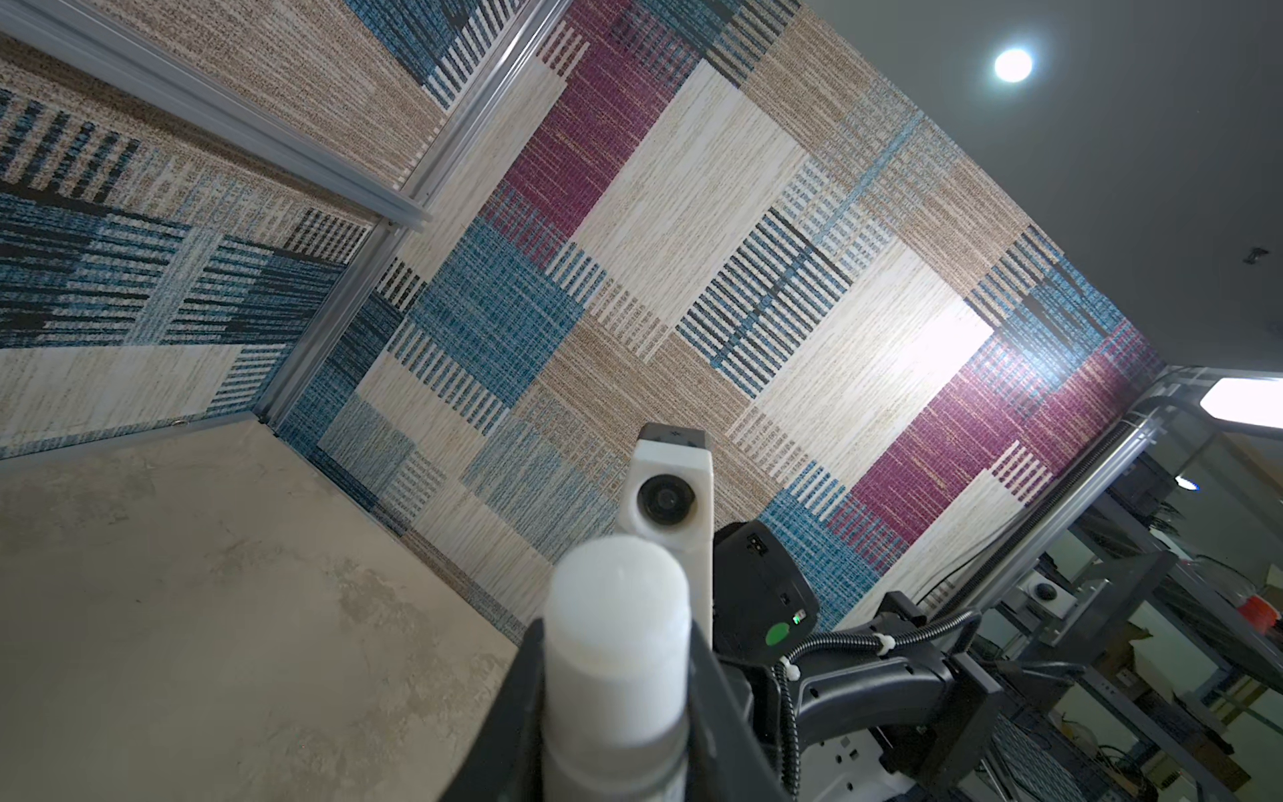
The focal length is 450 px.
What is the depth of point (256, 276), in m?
0.55
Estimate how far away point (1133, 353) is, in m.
0.65
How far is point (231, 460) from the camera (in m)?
0.59
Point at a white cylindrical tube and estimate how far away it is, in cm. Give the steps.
Location: (617, 608)
Opposite edges: (545, 667), (688, 670)
Apparent size = √((688 - 545)² + (670 - 667)²) = 143 px
Actual size ≈ 2.1 cm
Depth = focal length · actual size / apparent size = 450 · 2.1 / 143 = 6.6 cm
